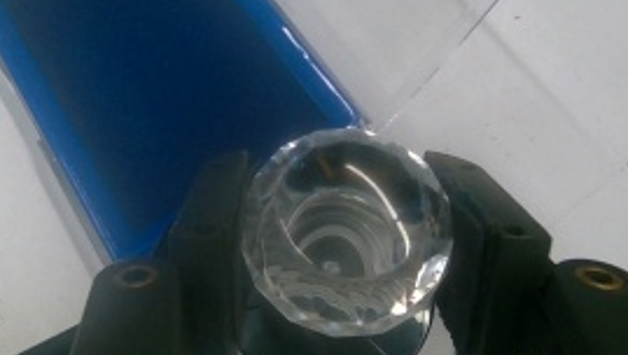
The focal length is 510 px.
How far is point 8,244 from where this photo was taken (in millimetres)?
145

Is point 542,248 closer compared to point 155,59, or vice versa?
point 542,248

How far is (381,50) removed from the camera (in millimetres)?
188

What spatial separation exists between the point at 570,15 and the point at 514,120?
59 millimetres

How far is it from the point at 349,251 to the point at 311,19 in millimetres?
124

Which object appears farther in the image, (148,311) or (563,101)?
(563,101)

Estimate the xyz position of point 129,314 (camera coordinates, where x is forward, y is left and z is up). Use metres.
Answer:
(0.063, 0.023, -0.017)

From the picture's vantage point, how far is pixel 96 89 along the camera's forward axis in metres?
0.152

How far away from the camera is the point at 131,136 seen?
14.7cm

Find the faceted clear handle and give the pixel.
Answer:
(344, 227)

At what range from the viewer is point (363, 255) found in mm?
88

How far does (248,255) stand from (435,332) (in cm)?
8.8

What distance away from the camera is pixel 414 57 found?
18.8cm

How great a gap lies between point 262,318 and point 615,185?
0.141 meters

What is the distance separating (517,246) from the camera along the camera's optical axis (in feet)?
0.245

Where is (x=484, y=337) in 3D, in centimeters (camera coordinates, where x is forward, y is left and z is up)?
(7.9, -2.6, -2.5)

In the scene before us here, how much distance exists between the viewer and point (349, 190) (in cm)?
8.9

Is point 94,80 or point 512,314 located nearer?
point 512,314
